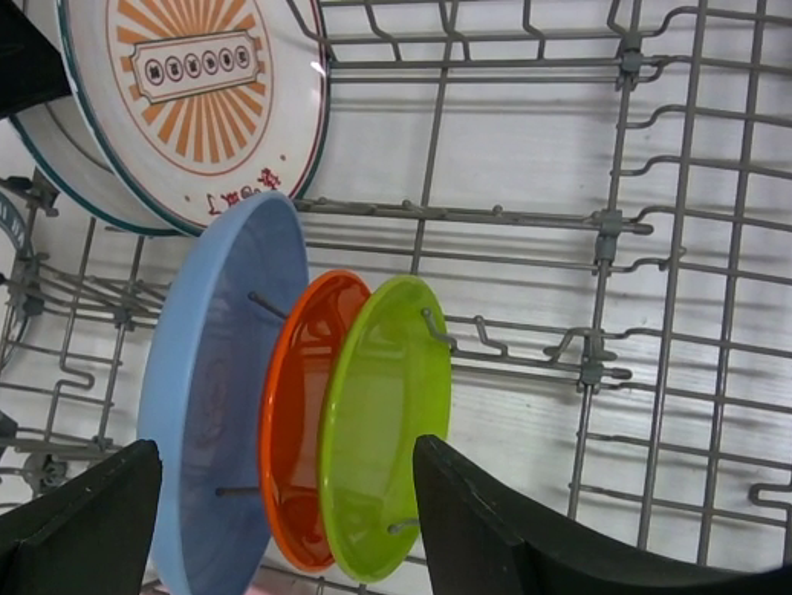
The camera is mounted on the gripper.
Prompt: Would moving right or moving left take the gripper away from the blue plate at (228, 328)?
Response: right

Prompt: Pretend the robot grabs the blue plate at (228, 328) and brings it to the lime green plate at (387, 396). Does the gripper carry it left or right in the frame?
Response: right

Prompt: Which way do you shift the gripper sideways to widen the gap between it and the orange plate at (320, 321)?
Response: left

